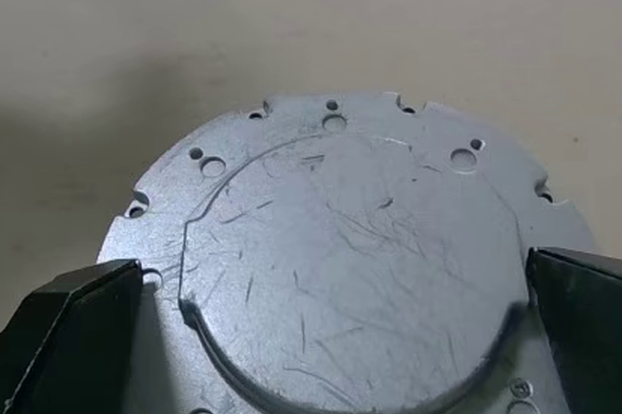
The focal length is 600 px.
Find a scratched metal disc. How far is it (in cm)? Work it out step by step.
Location: (344, 300)
Edge pixels: (137, 326), (544, 326)
Apparent span = 544 − 137 = 407 px
True span ≈ 6.4 cm
Depth = focal length × true span ÷ apparent span = 600 × 6.4 ÷ 407 = 9.4 cm
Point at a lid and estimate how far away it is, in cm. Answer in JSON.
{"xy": [344, 331], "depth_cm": 8.9}
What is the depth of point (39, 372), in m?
0.064
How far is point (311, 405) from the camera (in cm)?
8.3
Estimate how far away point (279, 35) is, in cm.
20.1
